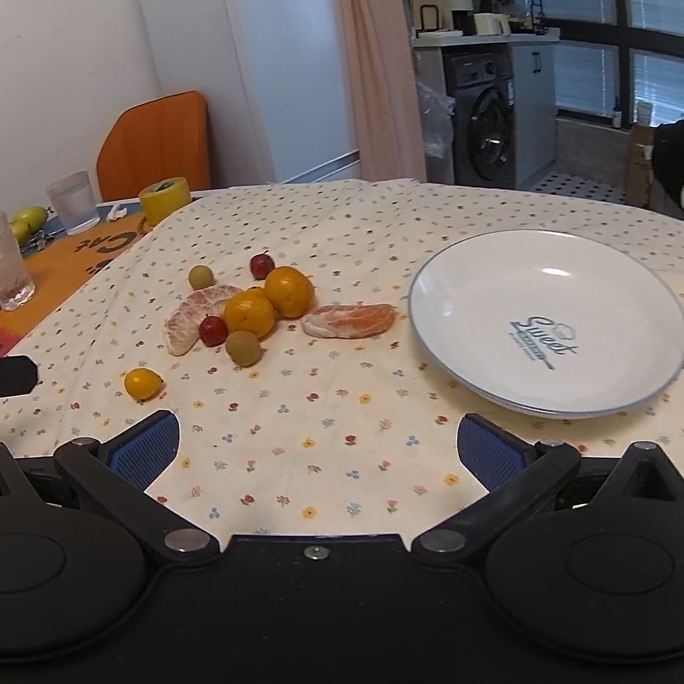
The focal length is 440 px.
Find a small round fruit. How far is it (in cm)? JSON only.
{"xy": [244, 348], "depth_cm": 32.0}
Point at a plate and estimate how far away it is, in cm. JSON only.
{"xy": [554, 324], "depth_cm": 29.4}
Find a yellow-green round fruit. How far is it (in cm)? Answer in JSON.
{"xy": [202, 277], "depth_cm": 42.6}
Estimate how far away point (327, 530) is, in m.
0.21
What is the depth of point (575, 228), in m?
0.41
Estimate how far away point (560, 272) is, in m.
0.32
